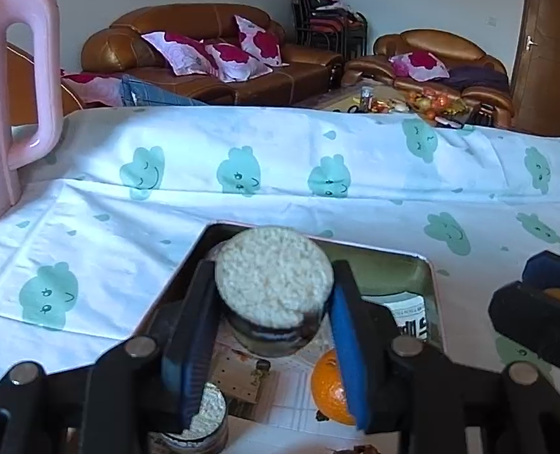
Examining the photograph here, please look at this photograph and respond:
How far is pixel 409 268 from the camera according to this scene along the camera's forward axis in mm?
250

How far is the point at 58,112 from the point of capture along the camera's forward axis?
303 mm

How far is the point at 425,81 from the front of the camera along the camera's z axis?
115.91 inches

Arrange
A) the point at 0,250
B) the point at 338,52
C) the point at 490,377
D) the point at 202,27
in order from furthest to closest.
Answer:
the point at 338,52
the point at 202,27
the point at 0,250
the point at 490,377

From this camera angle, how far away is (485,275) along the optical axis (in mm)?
302

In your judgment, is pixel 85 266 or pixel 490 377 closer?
pixel 490 377

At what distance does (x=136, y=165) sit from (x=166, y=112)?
0.233ft

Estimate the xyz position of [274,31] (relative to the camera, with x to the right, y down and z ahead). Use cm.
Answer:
(-4.3, -176.8, 326.4)

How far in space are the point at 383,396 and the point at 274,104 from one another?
8.368 feet

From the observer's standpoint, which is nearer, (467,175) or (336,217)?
(336,217)

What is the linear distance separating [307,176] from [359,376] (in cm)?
33.2

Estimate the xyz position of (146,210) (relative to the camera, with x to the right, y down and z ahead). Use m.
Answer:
(-0.119, -0.013, 0.339)

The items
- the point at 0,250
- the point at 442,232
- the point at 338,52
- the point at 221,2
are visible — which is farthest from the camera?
the point at 338,52

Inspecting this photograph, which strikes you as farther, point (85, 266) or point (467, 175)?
point (467, 175)

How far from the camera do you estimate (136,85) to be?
1.282 meters

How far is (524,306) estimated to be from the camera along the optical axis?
0.338ft

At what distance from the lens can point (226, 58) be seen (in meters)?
2.356

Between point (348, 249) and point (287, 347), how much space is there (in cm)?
15.0

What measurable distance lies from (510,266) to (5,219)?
463mm

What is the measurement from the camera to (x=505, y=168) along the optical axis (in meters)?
0.425

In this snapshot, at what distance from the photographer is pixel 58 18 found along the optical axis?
0.860ft

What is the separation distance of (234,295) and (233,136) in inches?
12.30

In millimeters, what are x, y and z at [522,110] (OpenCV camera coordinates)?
(2583, -1148, 3457)
